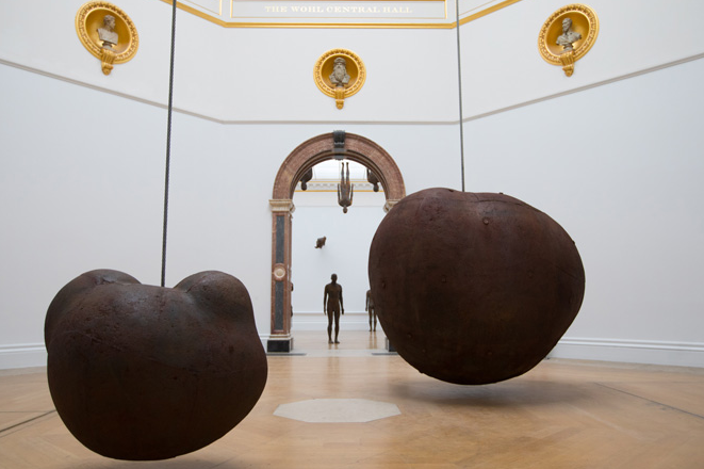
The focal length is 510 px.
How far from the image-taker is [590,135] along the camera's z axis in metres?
8.32

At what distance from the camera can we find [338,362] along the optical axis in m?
7.68

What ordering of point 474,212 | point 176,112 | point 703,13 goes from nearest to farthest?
point 474,212 < point 703,13 < point 176,112

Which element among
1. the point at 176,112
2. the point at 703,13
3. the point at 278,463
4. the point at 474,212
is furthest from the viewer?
the point at 176,112

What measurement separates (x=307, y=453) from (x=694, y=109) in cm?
750

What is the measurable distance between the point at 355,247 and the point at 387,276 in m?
12.2

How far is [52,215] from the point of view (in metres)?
7.74

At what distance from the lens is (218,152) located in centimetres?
980

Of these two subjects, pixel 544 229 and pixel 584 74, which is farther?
pixel 584 74

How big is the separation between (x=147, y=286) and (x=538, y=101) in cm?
828

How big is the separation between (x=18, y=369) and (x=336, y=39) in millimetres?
7774

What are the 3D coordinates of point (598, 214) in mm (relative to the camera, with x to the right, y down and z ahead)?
(3979, -320, 8128)

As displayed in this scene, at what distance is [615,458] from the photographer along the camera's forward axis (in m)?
2.84

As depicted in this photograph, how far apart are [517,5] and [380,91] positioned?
116 inches

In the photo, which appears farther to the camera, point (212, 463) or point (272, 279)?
point (272, 279)

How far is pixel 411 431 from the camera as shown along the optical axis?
353 centimetres

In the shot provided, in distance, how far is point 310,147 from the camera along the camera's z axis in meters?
9.86

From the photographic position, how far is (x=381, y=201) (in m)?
16.7

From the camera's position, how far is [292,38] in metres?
10.2

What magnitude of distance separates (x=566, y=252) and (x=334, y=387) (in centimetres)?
272

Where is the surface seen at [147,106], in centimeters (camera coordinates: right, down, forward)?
(-359, -226, 898)

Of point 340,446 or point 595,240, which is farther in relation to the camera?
point 595,240

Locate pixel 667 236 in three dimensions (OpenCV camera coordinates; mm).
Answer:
(4665, 23, 7419)
